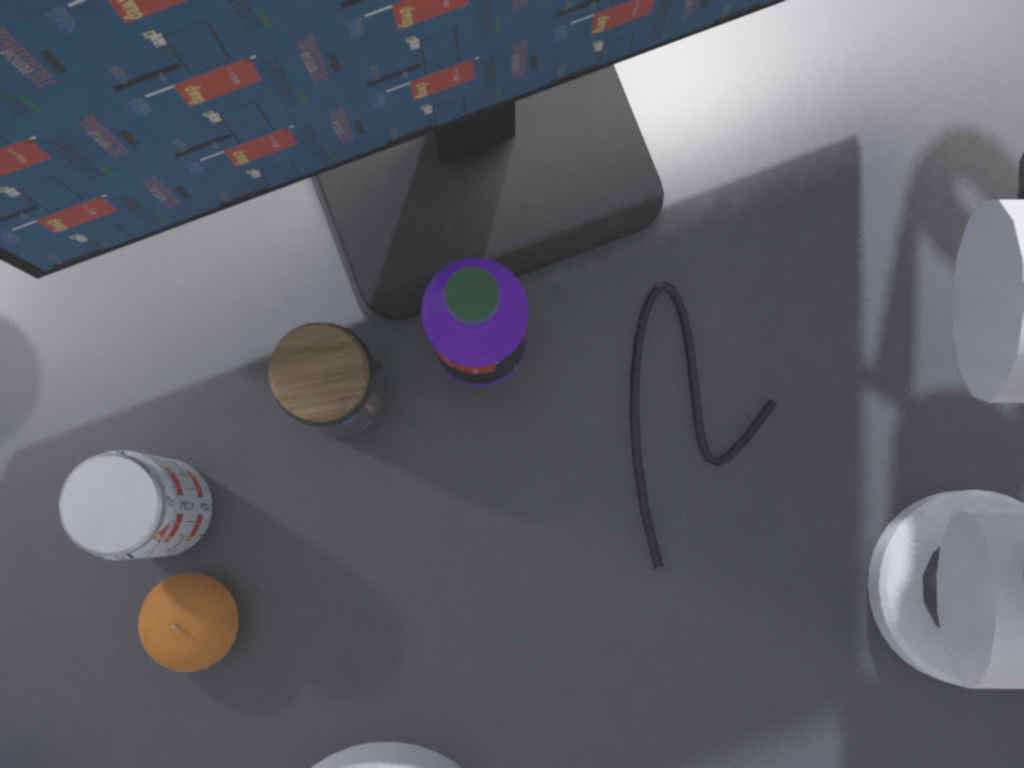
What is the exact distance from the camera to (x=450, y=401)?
90.2cm

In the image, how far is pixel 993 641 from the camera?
2.245 ft

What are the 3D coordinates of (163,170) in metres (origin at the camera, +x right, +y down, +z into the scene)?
(-0.182, -0.112, 0.694)

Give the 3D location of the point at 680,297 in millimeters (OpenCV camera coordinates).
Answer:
(115, -59, 904)

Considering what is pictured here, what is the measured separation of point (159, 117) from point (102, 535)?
0.266 metres

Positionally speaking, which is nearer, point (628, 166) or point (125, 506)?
point (125, 506)

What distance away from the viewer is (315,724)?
2.885 feet

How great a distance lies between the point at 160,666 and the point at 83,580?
3.06 inches

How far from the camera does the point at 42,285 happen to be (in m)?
0.911

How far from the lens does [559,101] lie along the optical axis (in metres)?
0.914

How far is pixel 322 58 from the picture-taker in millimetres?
628

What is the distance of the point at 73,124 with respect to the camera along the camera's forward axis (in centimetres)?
59.6

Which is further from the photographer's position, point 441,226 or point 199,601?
point 441,226

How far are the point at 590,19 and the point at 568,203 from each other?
0.679 ft

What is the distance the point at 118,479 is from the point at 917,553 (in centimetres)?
50.0

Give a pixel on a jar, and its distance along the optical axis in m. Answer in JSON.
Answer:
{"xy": [134, 506], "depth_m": 0.769}

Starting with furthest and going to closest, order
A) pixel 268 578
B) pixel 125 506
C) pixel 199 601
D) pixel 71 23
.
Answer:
pixel 268 578
pixel 199 601
pixel 125 506
pixel 71 23

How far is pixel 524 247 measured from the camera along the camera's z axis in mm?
903
